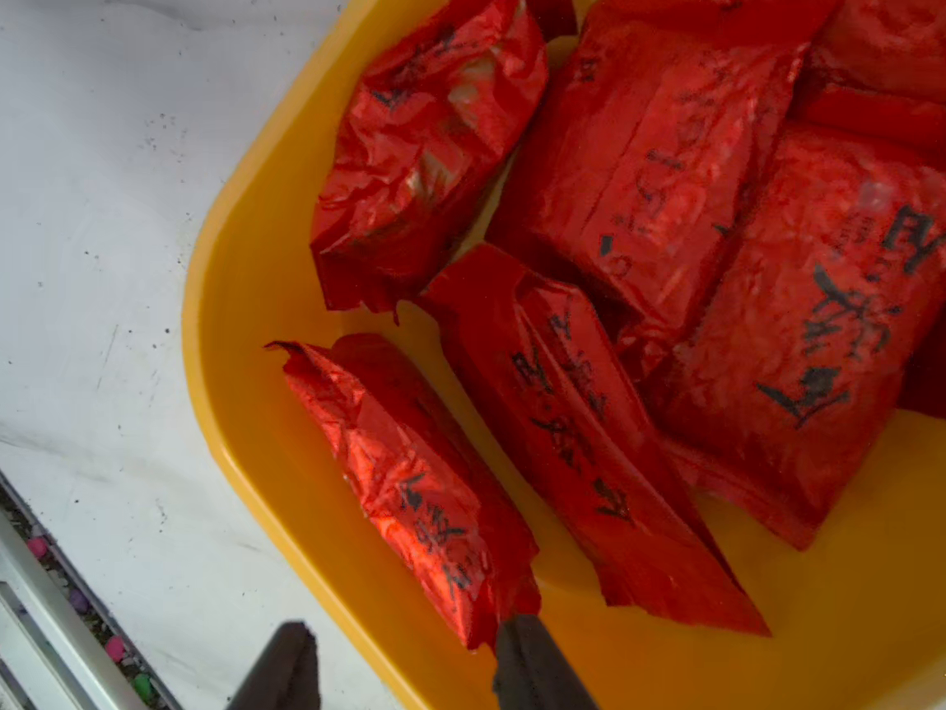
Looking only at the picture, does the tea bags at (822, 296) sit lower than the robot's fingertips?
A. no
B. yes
A. no
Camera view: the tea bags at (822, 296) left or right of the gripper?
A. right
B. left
A. right
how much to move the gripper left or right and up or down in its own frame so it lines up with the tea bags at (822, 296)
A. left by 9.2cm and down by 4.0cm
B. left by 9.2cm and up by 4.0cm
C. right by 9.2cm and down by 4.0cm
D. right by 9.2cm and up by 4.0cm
D. right by 9.2cm and up by 4.0cm
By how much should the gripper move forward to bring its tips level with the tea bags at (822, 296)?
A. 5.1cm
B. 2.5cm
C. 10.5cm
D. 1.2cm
A. 5.1cm
